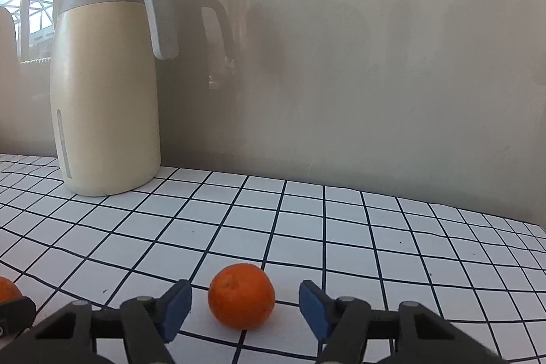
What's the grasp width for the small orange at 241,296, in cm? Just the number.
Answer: 4
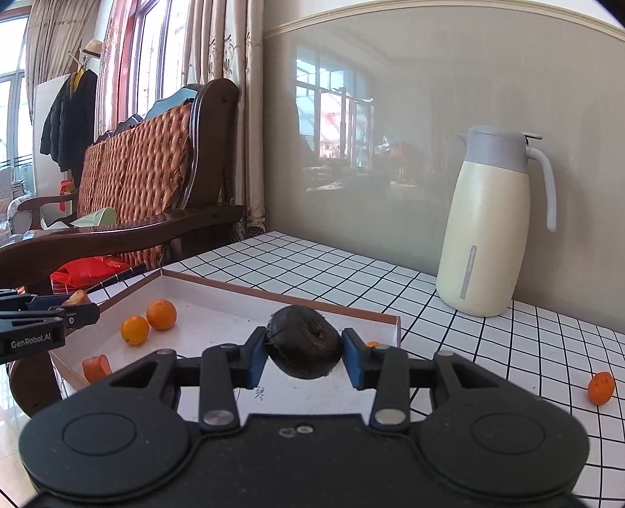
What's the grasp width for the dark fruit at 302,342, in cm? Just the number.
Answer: 4
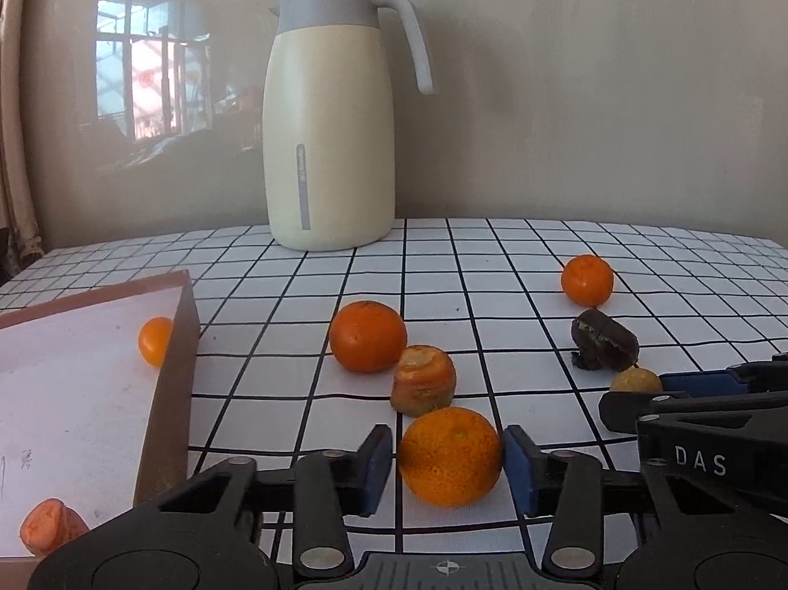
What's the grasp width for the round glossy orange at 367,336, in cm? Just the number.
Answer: 4
